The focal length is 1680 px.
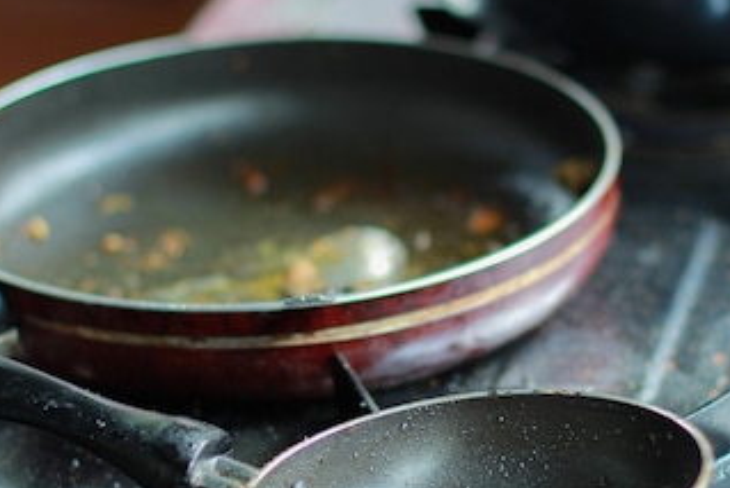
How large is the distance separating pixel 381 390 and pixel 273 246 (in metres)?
0.17

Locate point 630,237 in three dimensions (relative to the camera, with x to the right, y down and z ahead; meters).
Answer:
(0.16, 0.00, 1.02)

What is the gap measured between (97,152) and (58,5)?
5.83 ft

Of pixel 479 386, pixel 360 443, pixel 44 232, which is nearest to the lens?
pixel 360 443

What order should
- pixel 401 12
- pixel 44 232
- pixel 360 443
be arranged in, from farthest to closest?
pixel 401 12, pixel 44 232, pixel 360 443

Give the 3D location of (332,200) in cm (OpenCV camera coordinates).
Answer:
(-2, -3, 105)

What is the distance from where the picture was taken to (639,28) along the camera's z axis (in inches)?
40.4

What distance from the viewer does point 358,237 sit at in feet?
3.30

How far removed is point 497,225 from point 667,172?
6.0 inches

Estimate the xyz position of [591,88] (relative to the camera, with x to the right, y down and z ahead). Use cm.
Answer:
(16, -11, 119)

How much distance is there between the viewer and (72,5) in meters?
2.80

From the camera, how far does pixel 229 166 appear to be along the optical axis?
1101mm

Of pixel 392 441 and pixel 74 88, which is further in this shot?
pixel 74 88

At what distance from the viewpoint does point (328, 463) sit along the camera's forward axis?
2.23ft

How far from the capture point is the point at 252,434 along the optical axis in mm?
835

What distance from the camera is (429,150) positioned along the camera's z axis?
108 centimetres

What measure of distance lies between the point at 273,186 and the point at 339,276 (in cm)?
14

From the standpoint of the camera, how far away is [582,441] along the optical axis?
2.28ft

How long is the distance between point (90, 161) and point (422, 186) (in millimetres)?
214

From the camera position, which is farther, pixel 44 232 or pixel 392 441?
pixel 44 232

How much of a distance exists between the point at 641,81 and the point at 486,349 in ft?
1.30

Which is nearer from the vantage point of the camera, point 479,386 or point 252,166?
point 479,386

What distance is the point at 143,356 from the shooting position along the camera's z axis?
819 mm
